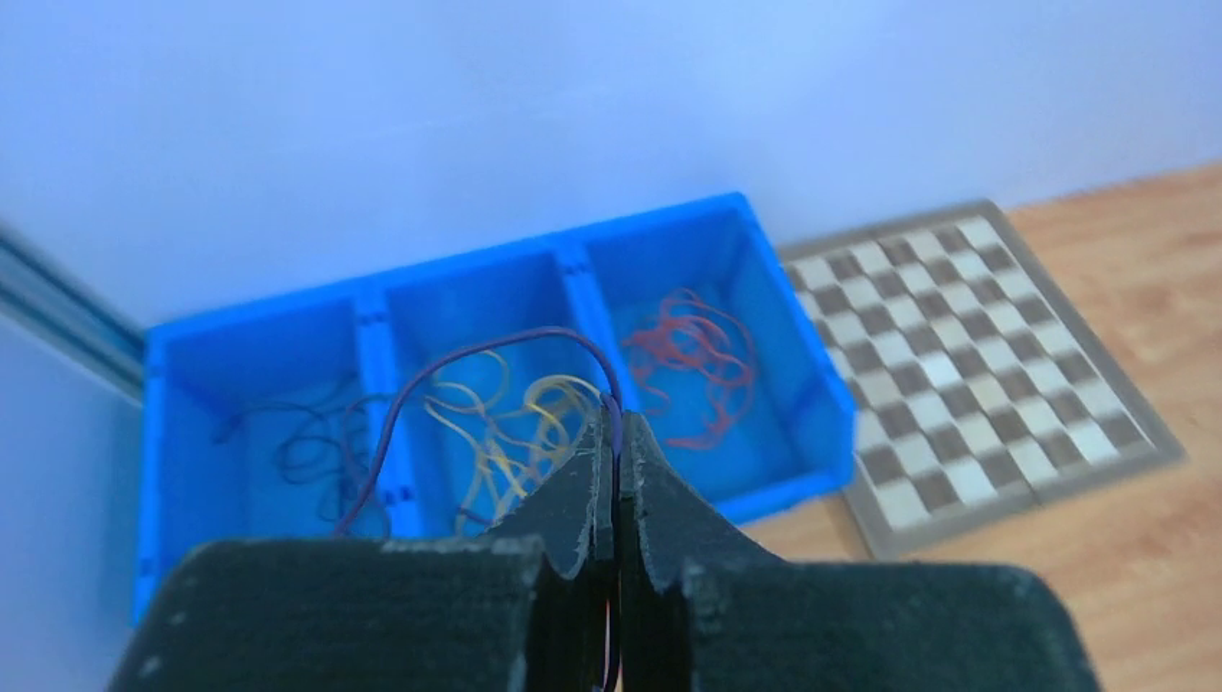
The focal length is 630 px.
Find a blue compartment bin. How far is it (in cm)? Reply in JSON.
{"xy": [257, 371], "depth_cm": 49.7}
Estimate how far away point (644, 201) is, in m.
0.49
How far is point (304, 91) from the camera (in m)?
0.33
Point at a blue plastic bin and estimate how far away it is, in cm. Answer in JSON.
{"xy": [337, 339], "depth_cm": 49.5}
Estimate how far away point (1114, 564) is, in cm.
48.3
